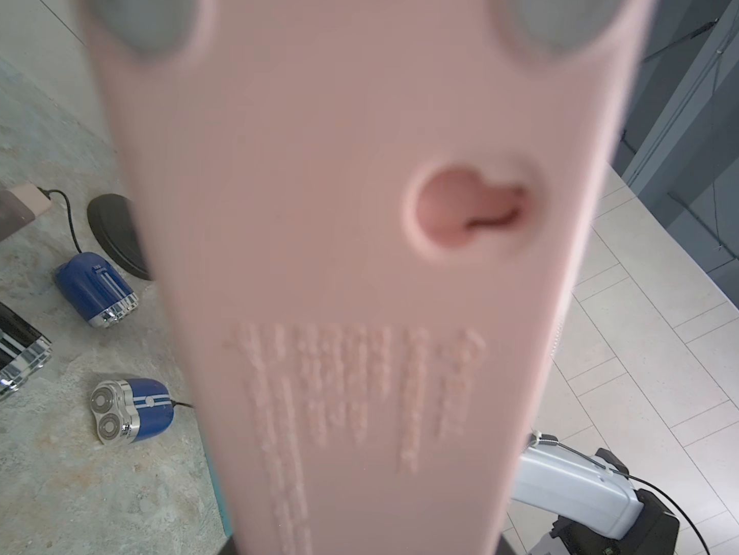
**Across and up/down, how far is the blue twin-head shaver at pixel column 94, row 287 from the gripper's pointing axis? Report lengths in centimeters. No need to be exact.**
To line the gripper up with the blue twin-head shaver at pixel column 94, row 287 in its own frame, it should move 26 cm left and 5 cm down.

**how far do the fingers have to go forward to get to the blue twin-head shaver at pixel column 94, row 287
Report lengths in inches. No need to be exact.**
9 in or so.

